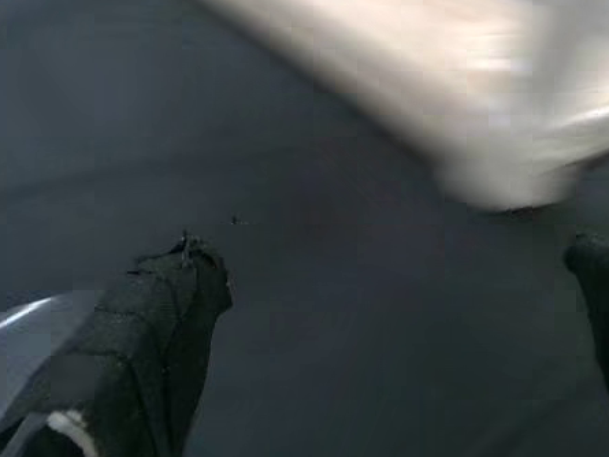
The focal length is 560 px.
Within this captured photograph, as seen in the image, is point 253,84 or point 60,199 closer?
point 60,199

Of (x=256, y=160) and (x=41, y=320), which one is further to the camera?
(x=256, y=160)

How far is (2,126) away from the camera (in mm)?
256

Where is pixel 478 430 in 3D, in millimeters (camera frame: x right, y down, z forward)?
(52, 60, 163)

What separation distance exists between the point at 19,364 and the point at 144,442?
0.106 meters

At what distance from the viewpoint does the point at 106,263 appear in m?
0.197

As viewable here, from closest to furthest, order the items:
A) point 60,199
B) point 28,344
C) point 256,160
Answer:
point 28,344 < point 60,199 < point 256,160

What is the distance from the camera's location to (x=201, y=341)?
0.297ft

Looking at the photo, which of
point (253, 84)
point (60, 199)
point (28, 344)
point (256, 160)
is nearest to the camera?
point (28, 344)

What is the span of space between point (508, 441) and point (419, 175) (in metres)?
0.148

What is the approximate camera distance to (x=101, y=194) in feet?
0.746

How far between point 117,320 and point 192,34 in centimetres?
35.5

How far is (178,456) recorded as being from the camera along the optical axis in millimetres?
82

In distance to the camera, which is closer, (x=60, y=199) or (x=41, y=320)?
(x=41, y=320)

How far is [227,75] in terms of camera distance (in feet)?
1.134

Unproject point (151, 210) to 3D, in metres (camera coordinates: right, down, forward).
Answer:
(-0.060, -0.008, 0.225)

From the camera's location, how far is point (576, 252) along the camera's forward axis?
0.321 feet

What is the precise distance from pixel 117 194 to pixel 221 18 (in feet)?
0.805

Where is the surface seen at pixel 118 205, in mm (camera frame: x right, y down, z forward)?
(-72, -9, 223)

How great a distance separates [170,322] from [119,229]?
0.144 m

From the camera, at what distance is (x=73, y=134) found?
26.1cm

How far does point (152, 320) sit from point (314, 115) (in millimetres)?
258

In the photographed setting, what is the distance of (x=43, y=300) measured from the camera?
180 mm
